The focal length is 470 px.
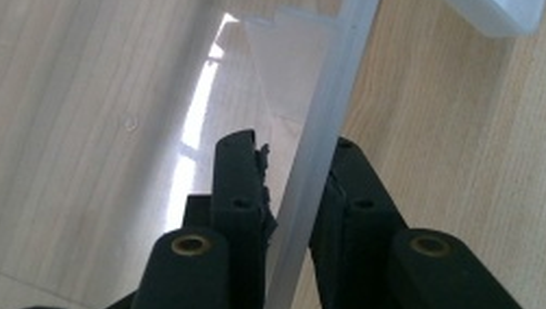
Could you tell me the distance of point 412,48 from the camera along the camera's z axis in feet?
0.60

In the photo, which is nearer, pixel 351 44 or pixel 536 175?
pixel 351 44

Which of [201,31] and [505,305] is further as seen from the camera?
[201,31]

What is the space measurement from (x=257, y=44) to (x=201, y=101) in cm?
3.1

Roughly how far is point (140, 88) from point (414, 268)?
143mm

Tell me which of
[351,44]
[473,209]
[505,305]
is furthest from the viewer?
[473,209]

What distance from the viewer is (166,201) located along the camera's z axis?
0.586 feet

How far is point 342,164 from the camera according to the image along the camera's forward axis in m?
0.09

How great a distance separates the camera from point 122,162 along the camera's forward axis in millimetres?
181

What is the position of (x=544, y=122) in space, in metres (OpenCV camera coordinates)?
(0.097, -0.011, 0.177)

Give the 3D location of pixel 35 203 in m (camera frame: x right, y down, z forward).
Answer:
(-0.094, 0.019, 0.180)

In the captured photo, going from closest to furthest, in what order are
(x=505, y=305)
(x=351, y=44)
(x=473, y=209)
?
(x=505, y=305)
(x=351, y=44)
(x=473, y=209)

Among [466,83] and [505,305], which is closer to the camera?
[505,305]

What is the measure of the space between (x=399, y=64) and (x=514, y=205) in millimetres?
65

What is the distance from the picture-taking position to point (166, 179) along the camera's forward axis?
180 mm

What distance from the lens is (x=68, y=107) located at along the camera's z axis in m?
0.18

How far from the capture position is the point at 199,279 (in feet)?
0.21

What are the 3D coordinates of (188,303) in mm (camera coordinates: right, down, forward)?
(-11, 19, 61)

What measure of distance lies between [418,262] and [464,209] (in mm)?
115

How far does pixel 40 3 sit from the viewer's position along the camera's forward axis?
18.9 centimetres

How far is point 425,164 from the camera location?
0.18 meters

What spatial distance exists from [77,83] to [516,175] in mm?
170

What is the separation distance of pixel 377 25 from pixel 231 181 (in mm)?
120
